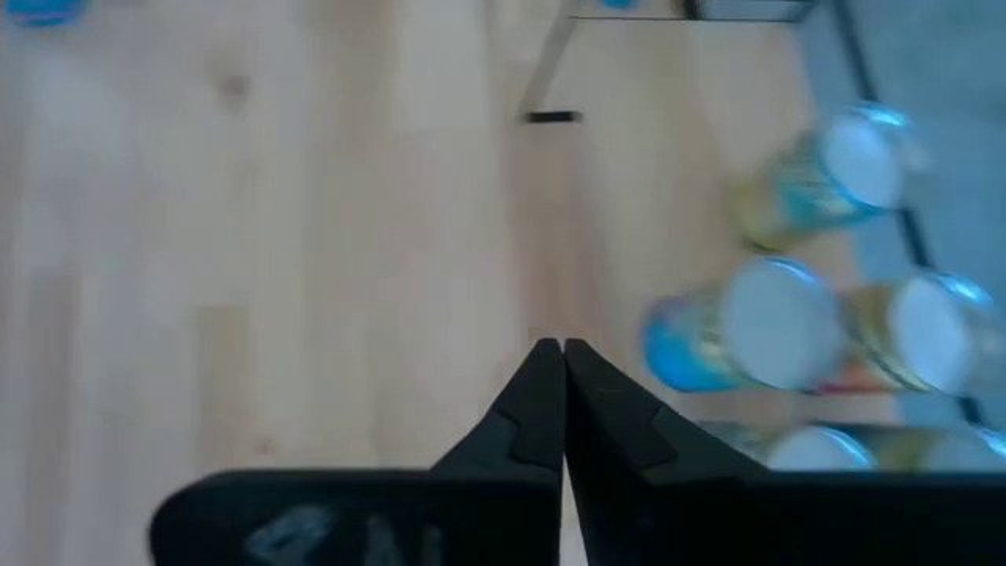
The actual length of the blue tomato can at (748, 332) is close to 11.1cm.
Measured from the camera, the blue tomato can at (748, 332) is 25.4cm away.
The estimated width of the blue tomato can at (748, 332) is 6.0cm.
